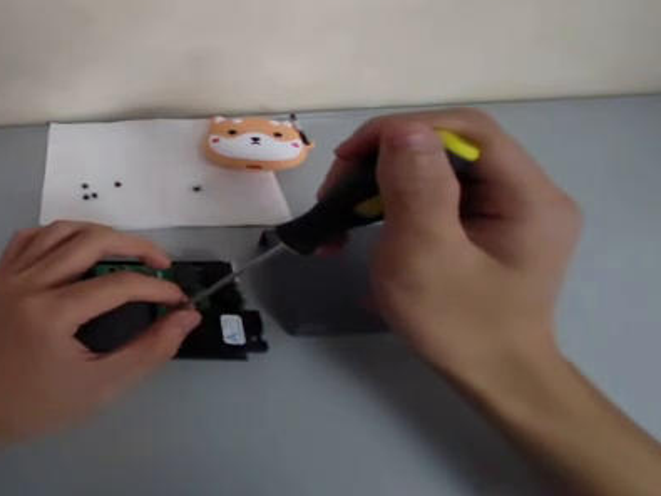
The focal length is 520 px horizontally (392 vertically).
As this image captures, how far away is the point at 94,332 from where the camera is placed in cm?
25.6

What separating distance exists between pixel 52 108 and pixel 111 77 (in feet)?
0.205

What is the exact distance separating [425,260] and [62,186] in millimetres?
244

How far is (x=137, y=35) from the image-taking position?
1.019ft

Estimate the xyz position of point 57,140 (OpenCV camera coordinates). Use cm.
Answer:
(-18.7, -9.2, 36.5)

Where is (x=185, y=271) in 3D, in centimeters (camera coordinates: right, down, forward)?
(-7.9, 2.5, 33.9)

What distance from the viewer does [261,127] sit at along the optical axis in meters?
0.388

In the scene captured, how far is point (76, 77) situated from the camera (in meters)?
0.332

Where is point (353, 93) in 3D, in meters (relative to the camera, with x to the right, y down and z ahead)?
(0.028, -0.147, 0.427)

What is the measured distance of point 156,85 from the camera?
1.193 ft

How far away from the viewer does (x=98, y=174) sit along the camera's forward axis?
36.2 cm

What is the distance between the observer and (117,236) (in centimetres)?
26.8

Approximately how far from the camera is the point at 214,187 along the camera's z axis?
1.262 ft

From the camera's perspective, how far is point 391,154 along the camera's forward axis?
0.200m
